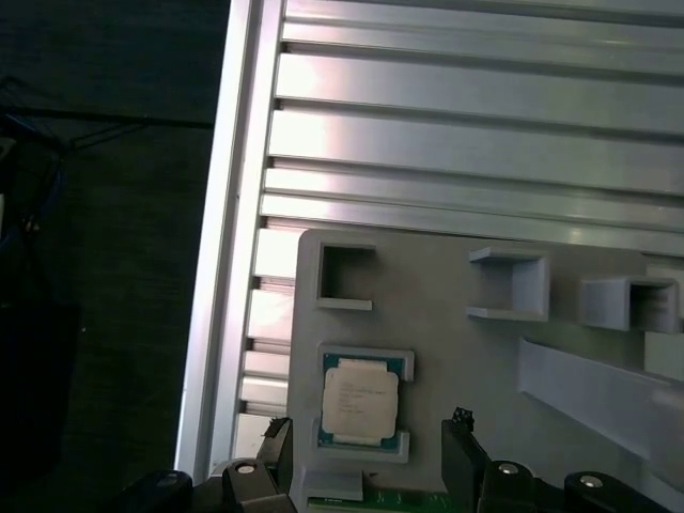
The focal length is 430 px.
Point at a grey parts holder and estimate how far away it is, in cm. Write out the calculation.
Pixel: (521, 269)
Endpoints: (507, 320), (511, 248)
Size in pixels = sqrt((511 - 507)**2 + (320 - 248)**2) = 72 px
Physical size ~ 3.8 cm
Depth = focal length * physical size / size in pixels = 430 * 3.8 / 72 = 22.7 cm
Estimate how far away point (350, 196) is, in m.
0.278
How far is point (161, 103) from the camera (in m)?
1.158
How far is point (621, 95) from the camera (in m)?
0.273
